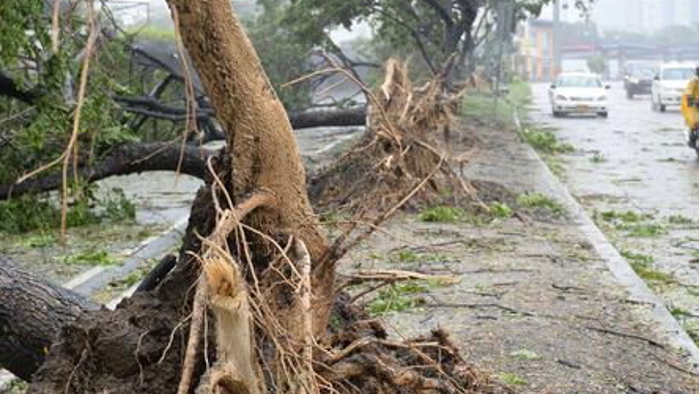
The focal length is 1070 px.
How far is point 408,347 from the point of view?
4.85 meters

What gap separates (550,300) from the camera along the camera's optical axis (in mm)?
7815

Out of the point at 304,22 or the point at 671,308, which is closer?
the point at 671,308

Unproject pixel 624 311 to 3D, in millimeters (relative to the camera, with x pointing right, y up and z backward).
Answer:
(1883, -783, -7492)

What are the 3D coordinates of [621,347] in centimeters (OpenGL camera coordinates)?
(161, -89, -648)

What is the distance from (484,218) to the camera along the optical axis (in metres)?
12.0

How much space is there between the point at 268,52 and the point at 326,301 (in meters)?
28.9

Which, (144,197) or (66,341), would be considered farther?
(144,197)

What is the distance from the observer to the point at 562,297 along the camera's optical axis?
312 inches

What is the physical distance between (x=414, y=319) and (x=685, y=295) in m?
2.32

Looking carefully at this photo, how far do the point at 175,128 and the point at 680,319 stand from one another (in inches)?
313

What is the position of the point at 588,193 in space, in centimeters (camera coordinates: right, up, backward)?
(332, 6, -1513)

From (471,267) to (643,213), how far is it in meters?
4.45

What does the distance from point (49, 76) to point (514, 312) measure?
4.82m

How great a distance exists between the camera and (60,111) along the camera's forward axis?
32.1 ft

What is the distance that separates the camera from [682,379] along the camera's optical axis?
5.91 metres

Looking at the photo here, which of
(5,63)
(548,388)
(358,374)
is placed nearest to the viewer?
(358,374)

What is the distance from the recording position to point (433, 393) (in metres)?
4.84

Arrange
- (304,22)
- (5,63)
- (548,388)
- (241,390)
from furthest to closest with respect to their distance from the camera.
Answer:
(304,22), (5,63), (548,388), (241,390)

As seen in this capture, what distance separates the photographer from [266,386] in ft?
13.6

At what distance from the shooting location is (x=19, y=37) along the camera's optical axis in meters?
8.63

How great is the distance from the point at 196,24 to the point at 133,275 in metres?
5.74

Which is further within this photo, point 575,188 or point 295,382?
point 575,188
